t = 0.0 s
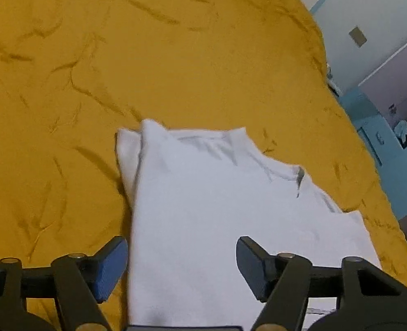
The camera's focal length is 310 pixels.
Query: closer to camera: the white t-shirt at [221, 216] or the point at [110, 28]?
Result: the white t-shirt at [221, 216]
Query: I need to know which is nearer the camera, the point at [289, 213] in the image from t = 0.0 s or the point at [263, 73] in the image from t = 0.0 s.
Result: the point at [289, 213] in the image from t = 0.0 s
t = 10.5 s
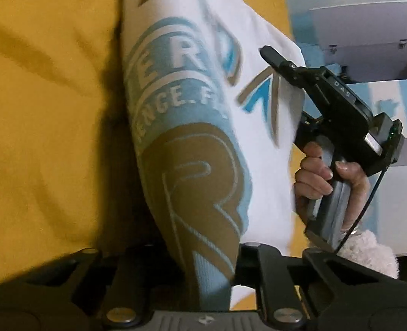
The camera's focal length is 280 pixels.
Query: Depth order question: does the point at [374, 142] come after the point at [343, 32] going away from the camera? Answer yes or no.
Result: no
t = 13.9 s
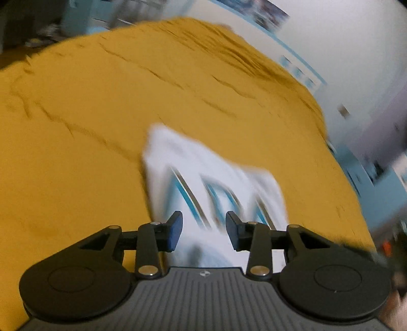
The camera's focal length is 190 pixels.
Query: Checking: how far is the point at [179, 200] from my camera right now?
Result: 24cm
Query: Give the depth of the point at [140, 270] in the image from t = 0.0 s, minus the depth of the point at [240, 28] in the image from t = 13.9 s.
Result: -106cm
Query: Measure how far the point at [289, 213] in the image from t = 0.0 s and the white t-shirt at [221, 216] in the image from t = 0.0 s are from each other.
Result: 13cm
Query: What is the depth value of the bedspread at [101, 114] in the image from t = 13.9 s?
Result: 28cm
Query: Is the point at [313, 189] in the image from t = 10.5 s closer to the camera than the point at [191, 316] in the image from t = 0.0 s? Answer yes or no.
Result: no
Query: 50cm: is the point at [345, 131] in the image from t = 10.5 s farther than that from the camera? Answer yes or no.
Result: no
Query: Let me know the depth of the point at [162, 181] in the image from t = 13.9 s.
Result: 25cm
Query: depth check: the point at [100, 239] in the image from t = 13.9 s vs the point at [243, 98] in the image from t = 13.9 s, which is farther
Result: the point at [243, 98] in the image from t = 13.9 s
